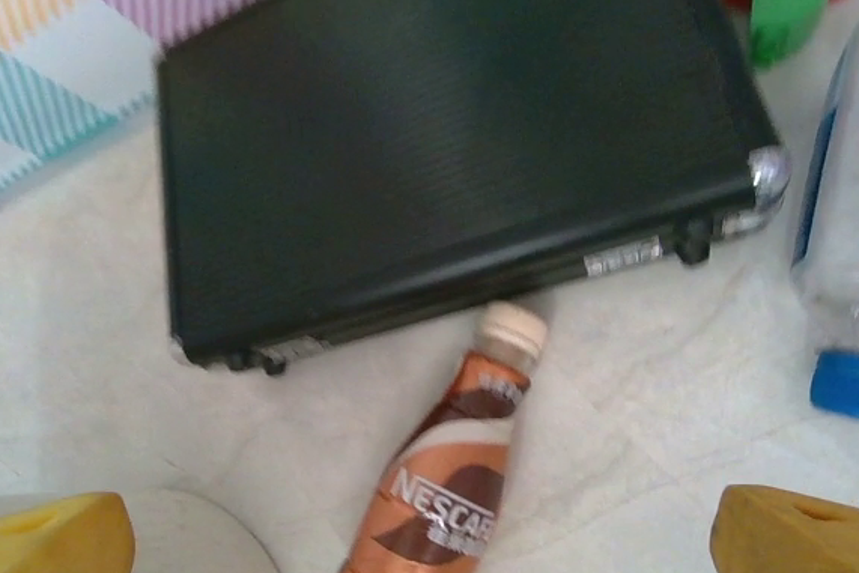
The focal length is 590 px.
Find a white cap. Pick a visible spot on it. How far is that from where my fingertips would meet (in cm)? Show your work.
Where the fingertips would meet: pixel (420, 522), depth ≈ 9.3 cm
White cap: pixel (510, 324), depth ≈ 27.6 cm
Forward = object depth − fingertip depth = 27.6 − 9.3 = 18.3 cm
Right of the fingertips ≈ 4.5 cm
Down from the fingertips ≈ -2.4 cm
Distance = √(forward² + right² + down²) = √(18.3² + 4.5² + (-2.4)²) = 19.0 cm
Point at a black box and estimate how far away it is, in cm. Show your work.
Position in the image: (450, 124)
Edges: (165, 195), (739, 48)
Span in the image = √((739 − 165)² + (195 − 48)²) = 593 px
Physical span ≈ 28.8 cm
Distance = focal length × physical span ÷ span in the image = 590 × 28.8 ÷ 593 = 28.7 cm
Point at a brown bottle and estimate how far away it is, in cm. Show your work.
Position in the image: (426, 530)
Edges: (391, 461), (498, 506)
Span in the image = √((498 − 391)² + (506 − 461)²) = 116 px
Physical span ≈ 5.0 cm
Distance = focal length × physical span ÷ span in the image = 590 × 5.0 ÷ 116 = 25.4 cm
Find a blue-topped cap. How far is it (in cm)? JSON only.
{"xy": [855, 384], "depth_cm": 21.3}
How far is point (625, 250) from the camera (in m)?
0.246
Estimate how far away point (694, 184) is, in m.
0.222
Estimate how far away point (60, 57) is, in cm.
42.6
